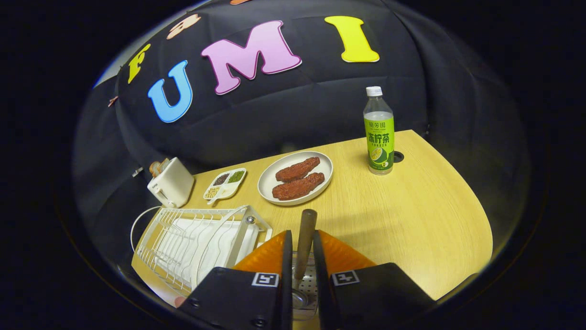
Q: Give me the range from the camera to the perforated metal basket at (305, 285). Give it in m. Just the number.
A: 0.16
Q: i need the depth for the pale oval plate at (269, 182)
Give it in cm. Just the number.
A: 44
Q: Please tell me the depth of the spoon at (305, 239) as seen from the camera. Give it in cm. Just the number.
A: 12
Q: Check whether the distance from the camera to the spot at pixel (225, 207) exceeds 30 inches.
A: No.
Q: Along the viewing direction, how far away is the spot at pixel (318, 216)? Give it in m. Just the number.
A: 0.29
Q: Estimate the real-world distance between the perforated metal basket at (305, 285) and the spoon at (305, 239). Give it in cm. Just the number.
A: 13
